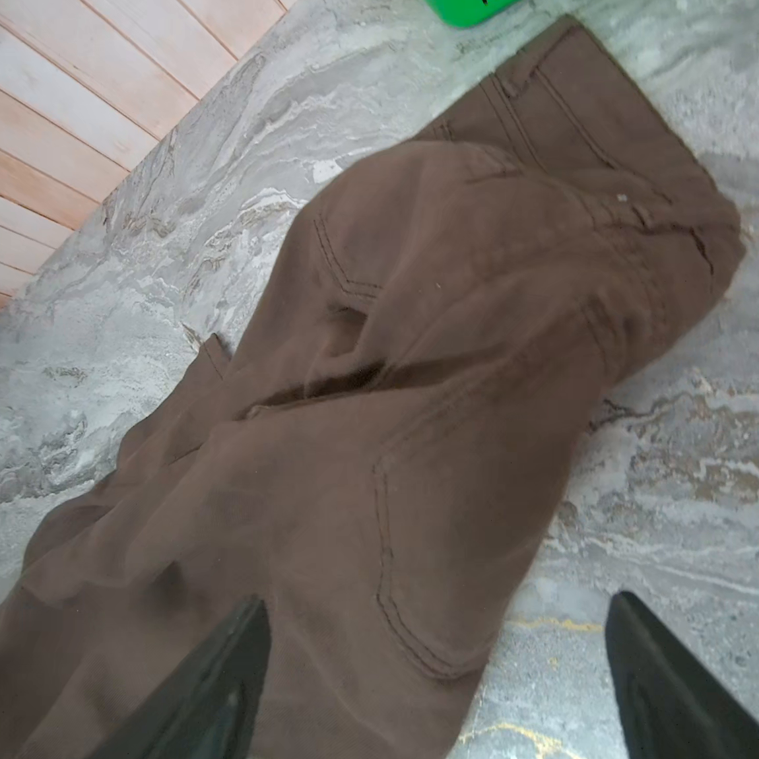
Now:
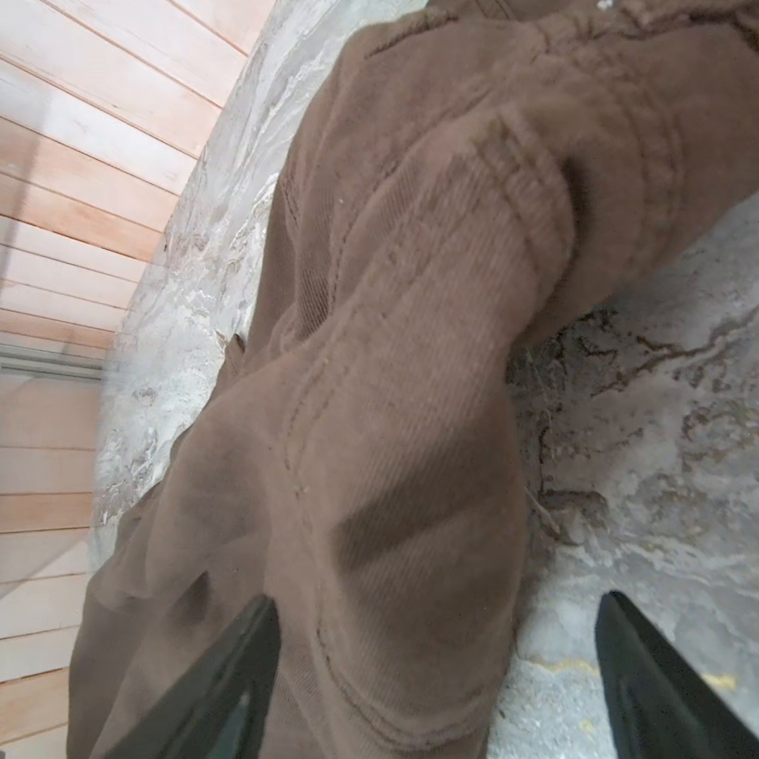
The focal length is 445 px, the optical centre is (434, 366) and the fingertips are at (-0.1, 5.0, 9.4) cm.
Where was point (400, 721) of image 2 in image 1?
[448, 654]
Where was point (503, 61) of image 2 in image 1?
[565, 224]
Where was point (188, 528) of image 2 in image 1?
[204, 519]
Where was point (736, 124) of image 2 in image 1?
[694, 301]
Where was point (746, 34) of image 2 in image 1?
[698, 243]
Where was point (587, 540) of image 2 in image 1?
[560, 534]
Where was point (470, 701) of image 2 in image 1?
[485, 645]
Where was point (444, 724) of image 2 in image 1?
[470, 659]
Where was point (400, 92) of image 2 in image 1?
[490, 221]
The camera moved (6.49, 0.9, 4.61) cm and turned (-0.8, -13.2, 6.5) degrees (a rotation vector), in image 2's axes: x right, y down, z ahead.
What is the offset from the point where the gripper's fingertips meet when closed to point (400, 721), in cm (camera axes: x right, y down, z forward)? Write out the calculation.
Same point in image 1: (448, 654)
Lens distortion: small
Corrected for the turn = (448, 654) rotated by (0.8, 13.2, -6.5) degrees = (586, 648)
Shift in x = 586 − 400 = 186 px
Pixels from centre = 586 − 434 = 152 px
Depth = (focal length × move right − pixels from centre × move ahead) / shift = (445 × 6.49 − 152 × 4.61) / 186 = (2888.05 − 700.72) / 186 = 2187.33 / 186 = 11.8 cm
Right of the camera ≈ -0.9 cm
Down from the camera ≈ 8.8 cm
Offset = (right, down, depth) − fingertips = (-0.9, 8.8, 11.8) − (-0.1, 5.0, 9.4) = (-0.8, 3.8, 2.4) cm
Would the fingertips close on that exact spot? no
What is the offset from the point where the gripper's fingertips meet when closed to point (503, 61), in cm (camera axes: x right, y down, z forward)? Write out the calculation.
Same point in image 1: (565, 224)
Lens distortion: small
Corrected for the turn = (565, 224) rotated by (0.8, 13.2, -6.5) degrees = (668, 181)
Shift in x = 668 − 503 = 165 px
Pixels from centre = 668 − 434 = 234 px
Depth = (focal length × move right − pixels from centre × move ahead) / shift = (445 × 6.49 − 234 × 4.61) / 165 = (2888.05 − 1078.74) / 165 = 1809.31 / 165 = 11.0 cm
Right of the camera ≈ 1.7 cm
Down from the camera ≈ -7.1 cm
Offset = (right, down, depth) − fingertips = (1.7, -7.1, 11.0) − (-0.1, 5.0, 9.4) = (1.8, -12.1, 1.6) cm
Would the fingertips close on that exact spot? no
